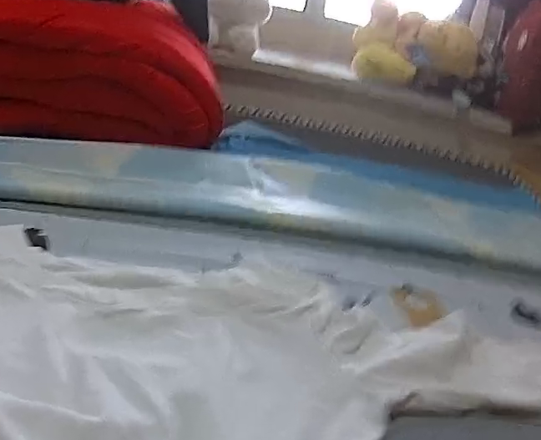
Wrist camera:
Operator: Of the two, pixel (x=492, y=93) and pixel (x=422, y=223), which one is farther back?
Robot: pixel (x=492, y=93)
Operator: Camera-to-pixel (x=490, y=260) range?
Robot: 0.913 m
Operator: Depth estimate for pixel (x=156, y=139), please.
Robot: 1.051 m
Operator: Is pixel (x=523, y=164) nearer the camera than pixel (x=432, y=404), or is it the reverse?
Robot: pixel (x=432, y=404)
Operator: How far does pixel (x=492, y=138) lie from the point of view of this shot?
Robot: 1.623 m
